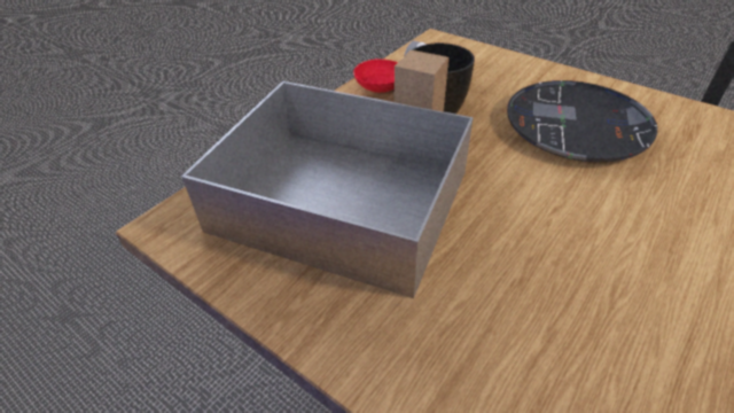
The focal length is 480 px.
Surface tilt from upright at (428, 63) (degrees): 90°
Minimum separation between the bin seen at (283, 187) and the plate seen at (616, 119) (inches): 4 inches
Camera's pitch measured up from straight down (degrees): 47°
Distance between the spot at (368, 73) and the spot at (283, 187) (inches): 12 inches
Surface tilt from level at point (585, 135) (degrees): 0°
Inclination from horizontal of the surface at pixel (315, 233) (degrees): 90°
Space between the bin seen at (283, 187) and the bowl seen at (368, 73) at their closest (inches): 5 inches
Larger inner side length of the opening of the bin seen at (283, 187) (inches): 10 inches
